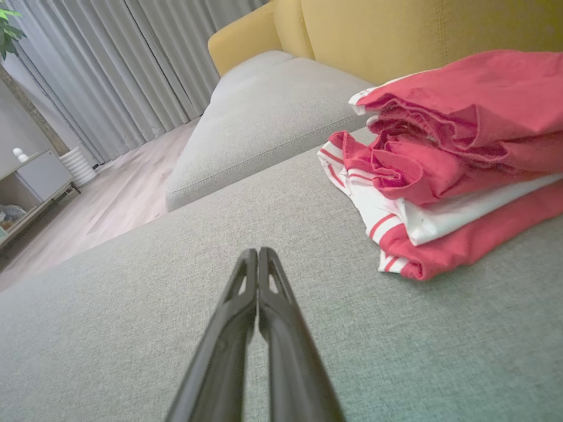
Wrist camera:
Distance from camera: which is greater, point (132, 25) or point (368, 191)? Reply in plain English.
Between point (132, 25) and point (368, 191), the greater distance from the camera belongs to point (132, 25).

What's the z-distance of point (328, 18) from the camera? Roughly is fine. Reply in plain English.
The range from the camera to point (328, 18) is 40 inches.

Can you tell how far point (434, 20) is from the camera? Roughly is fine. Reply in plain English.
The camera depth at point (434, 20) is 19 inches.

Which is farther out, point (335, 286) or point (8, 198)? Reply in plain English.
Of point (335, 286) and point (8, 198), the camera is farther from point (8, 198).

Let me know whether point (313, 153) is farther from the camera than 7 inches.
yes

